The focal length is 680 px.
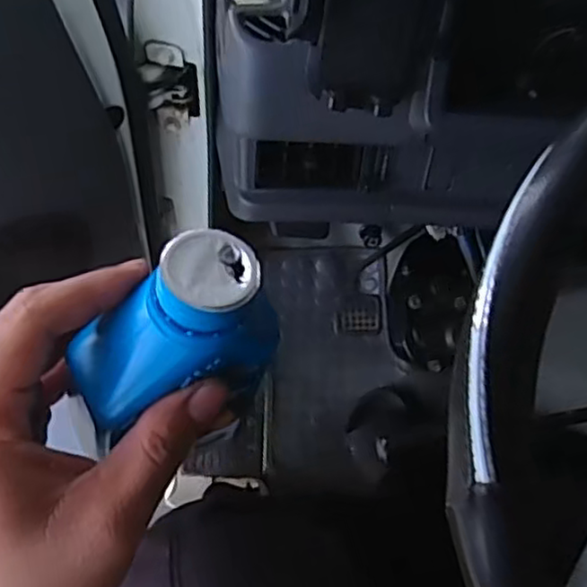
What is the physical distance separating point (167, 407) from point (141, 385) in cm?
1.4

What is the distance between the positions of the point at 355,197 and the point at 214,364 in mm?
328

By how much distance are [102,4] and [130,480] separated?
530 mm

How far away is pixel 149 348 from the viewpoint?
0.245 metres

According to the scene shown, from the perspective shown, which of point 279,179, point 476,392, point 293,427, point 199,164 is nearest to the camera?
point 476,392

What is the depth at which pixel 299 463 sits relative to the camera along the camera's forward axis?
101.0cm

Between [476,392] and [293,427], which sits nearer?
[476,392]

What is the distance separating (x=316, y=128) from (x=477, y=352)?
0.847ft

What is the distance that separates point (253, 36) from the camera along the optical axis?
0.425m

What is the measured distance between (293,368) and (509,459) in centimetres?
79.7

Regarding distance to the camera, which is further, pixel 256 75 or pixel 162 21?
pixel 162 21

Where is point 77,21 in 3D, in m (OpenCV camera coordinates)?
(-0.194, -0.244, 0.599)

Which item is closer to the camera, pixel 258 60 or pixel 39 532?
pixel 39 532

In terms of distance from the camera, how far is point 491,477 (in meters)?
0.278

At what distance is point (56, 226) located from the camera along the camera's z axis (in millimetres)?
729

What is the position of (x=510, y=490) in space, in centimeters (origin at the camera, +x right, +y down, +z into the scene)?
(8.7, 8.0, 28.0)

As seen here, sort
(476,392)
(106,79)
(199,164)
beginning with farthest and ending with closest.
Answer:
(199,164)
(106,79)
(476,392)

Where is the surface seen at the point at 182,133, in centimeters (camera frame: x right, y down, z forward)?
(-13.3, -19.1, 80.0)

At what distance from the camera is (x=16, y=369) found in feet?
0.732

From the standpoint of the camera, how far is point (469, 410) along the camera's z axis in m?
0.282

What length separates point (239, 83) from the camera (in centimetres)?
44.2

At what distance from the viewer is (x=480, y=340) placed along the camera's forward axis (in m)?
0.283

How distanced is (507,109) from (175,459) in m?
0.390
